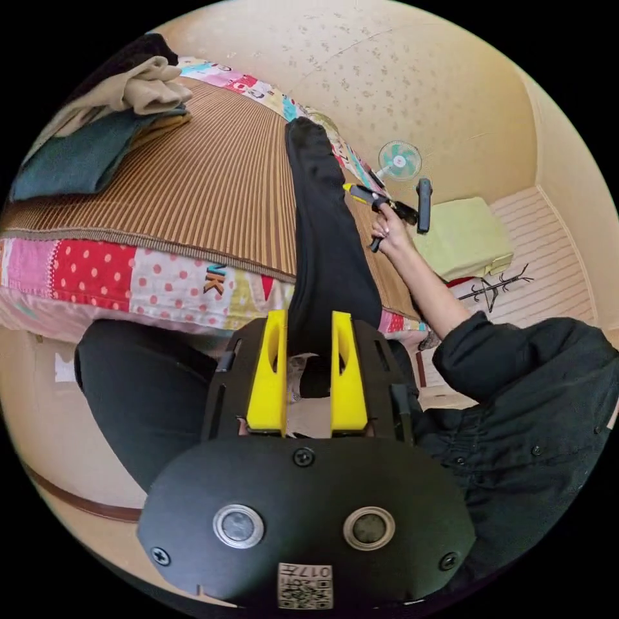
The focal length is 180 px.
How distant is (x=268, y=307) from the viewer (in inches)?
10.05

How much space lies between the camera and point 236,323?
0.774 ft

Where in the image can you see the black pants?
[322, 245]

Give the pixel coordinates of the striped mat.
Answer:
(213,187)

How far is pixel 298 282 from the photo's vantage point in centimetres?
27.2
